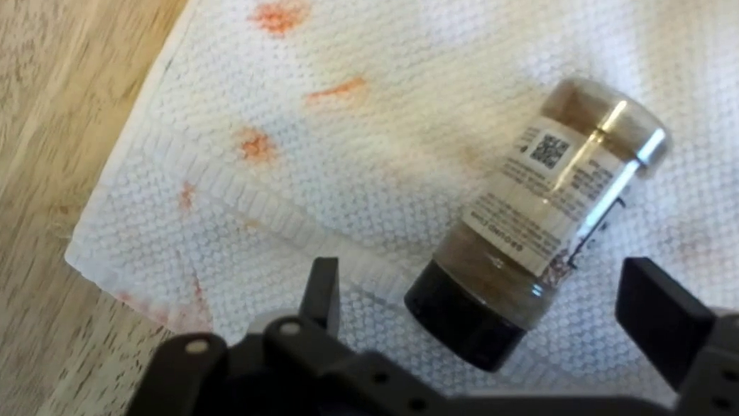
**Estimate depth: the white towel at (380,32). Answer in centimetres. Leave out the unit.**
20.9

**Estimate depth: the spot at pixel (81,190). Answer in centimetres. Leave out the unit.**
23.1

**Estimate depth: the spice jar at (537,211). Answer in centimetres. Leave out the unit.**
17.0

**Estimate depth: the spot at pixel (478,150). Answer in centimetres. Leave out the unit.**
21.1

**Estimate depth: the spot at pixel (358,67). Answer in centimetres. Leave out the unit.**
21.1

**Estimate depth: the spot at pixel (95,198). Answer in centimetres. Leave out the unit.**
22.7

